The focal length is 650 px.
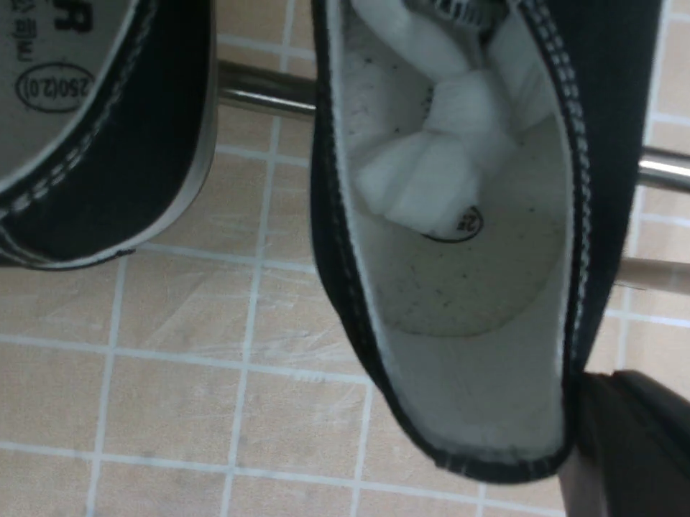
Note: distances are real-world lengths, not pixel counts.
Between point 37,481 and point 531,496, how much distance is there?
0.626ft

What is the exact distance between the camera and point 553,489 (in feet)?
0.849

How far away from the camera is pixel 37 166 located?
0.304 ft

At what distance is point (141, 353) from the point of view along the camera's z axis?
248 millimetres

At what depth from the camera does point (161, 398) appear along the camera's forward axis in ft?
0.817

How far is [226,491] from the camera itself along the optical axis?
0.824ft

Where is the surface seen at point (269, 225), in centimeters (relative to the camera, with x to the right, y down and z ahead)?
(-2.9, -1.3, 25.1)

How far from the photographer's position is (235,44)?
0.250 m

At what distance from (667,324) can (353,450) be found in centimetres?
13.6

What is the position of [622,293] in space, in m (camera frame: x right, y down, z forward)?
(0.111, 0.014, 0.261)

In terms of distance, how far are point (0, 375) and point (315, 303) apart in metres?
0.120

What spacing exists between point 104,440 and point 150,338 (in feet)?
0.139

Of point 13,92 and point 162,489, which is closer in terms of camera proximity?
point 13,92

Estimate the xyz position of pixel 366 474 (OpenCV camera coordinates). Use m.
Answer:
(0.009, 0.085, 0.254)

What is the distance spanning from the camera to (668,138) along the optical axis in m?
0.264

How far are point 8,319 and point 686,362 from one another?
0.264 m

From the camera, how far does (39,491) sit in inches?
9.70

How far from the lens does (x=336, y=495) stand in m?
0.254

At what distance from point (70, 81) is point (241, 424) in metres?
0.149

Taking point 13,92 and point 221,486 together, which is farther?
point 221,486

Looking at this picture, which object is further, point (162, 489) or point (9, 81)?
point (162, 489)
